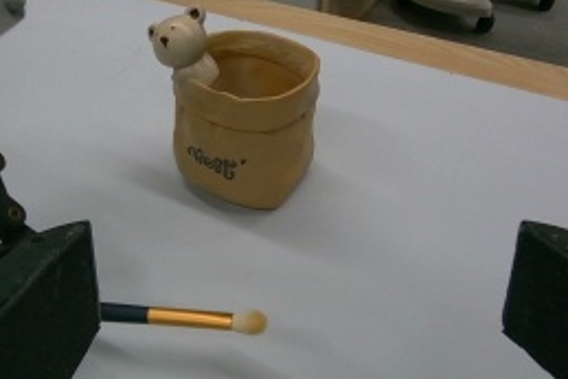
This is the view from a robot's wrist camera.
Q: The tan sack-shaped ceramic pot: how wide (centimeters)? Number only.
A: 7.3
